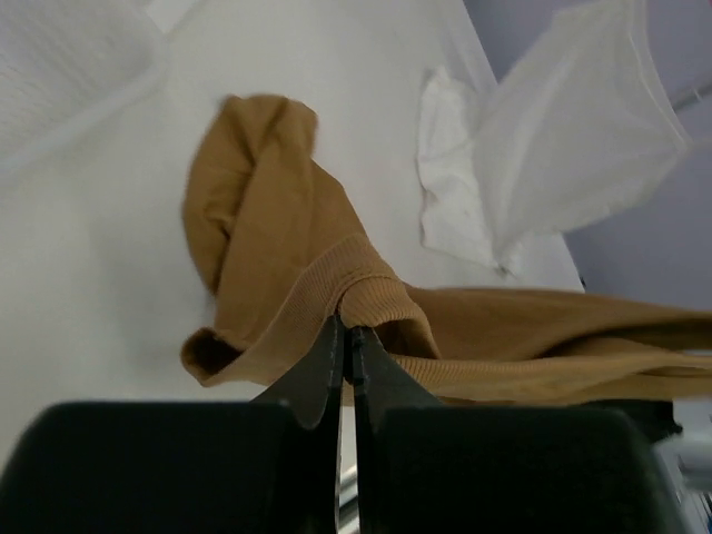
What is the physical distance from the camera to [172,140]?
1.277 feet

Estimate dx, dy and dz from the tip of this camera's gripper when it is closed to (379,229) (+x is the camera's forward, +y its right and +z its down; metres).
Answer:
(0.353, 0.028, -0.067)

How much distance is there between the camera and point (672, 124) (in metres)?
0.463

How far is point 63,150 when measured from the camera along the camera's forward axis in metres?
0.336

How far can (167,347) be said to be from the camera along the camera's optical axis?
33.9cm

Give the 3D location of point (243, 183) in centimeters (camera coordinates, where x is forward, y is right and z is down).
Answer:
(41.2, -10.9, -8.4)

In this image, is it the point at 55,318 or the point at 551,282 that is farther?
the point at 551,282

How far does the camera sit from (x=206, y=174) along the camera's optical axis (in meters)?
0.395

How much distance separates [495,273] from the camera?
60.5cm

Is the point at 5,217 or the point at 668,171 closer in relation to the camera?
the point at 5,217

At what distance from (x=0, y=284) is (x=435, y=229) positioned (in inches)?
17.17

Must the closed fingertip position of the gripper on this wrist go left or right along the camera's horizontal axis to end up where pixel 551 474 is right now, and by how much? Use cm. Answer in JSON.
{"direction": "right", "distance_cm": 1.6}

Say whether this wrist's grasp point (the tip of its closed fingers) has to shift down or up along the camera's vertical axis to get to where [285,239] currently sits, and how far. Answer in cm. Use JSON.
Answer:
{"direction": "up", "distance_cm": 4.8}

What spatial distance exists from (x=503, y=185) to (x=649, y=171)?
0.178 meters

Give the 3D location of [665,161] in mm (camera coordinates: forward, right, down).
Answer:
(470, 338, -120)

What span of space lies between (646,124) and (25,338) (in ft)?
2.028

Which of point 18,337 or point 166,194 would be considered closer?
point 18,337

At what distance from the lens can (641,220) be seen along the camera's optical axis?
0.711 m

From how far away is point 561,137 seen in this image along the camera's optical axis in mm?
556

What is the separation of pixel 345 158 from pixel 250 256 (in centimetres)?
18.8

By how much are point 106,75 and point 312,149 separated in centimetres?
19.8

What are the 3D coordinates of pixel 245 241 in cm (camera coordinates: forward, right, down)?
(38.2, -9.9, -2.6)

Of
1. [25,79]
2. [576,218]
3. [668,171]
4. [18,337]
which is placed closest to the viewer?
[18,337]

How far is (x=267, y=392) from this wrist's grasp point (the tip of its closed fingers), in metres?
0.064

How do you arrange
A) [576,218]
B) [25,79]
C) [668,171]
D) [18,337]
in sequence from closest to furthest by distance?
[18,337] < [25,79] < [668,171] < [576,218]

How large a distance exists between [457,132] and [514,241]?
183mm

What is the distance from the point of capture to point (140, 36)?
0.963 feet
